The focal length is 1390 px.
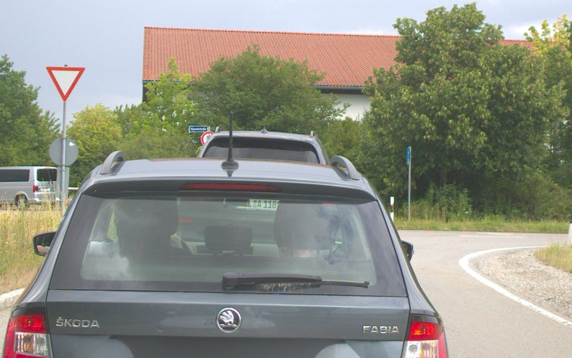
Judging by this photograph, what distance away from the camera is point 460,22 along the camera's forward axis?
52.7 meters

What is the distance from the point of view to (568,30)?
215 ft

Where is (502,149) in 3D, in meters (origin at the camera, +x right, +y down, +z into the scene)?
(8.05, -1.07, 51.95)

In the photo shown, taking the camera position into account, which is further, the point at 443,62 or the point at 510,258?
the point at 443,62

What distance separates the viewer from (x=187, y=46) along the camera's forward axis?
74.6m

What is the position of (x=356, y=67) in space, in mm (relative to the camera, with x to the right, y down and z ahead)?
(3629, -5724, 71871)

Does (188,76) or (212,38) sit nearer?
(188,76)

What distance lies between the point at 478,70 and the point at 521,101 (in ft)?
6.96

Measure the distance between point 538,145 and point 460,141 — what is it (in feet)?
15.6

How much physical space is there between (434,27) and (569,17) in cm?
1495

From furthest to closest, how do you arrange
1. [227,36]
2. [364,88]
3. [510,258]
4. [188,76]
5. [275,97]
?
[227,36], [364,88], [188,76], [275,97], [510,258]

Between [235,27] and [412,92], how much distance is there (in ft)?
98.7

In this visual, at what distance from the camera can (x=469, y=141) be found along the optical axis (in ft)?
165

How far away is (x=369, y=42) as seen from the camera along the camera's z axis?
3099 inches

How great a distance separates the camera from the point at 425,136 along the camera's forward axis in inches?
2020

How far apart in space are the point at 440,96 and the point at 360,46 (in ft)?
89.2

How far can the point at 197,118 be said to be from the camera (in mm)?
61818

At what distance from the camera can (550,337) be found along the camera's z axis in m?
12.8

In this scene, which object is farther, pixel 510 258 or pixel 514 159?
pixel 514 159

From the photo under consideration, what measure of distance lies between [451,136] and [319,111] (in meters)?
8.79

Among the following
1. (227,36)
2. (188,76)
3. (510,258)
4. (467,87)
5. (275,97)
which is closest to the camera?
(510,258)

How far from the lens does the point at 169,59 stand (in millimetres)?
71077

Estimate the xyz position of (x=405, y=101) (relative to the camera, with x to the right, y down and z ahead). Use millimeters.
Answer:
(4500, -2921, 52608)
